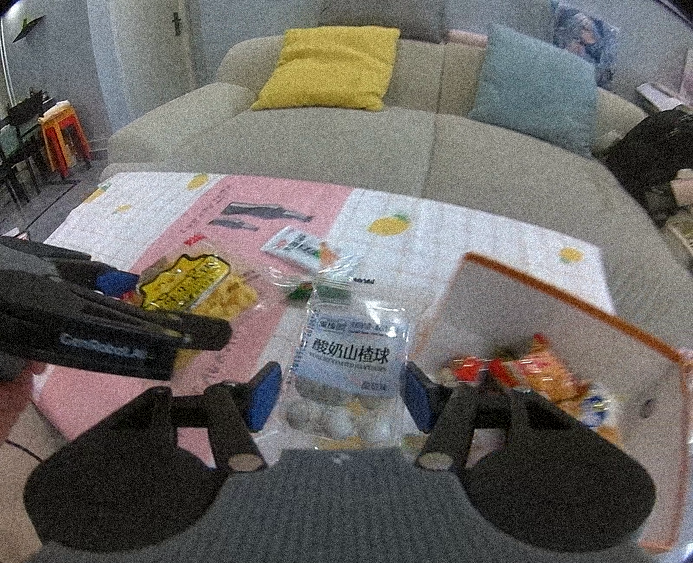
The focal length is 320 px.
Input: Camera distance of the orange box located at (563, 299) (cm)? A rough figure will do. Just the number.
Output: 26
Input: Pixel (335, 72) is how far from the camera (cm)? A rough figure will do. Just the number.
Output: 88
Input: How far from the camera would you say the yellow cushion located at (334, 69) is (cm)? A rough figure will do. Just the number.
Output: 88
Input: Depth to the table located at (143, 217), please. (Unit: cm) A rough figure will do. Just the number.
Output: 56
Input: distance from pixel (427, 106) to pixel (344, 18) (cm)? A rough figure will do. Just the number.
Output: 50
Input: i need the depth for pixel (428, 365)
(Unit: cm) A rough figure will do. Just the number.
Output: 34
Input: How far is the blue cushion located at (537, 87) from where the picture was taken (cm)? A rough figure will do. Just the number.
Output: 76
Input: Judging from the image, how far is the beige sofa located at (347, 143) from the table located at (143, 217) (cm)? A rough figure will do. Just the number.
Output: 50
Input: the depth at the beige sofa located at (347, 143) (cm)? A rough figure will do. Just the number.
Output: 73
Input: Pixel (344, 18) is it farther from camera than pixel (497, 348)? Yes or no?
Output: Yes
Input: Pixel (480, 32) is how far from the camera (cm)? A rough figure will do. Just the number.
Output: 89
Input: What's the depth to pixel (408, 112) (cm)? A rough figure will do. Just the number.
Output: 92
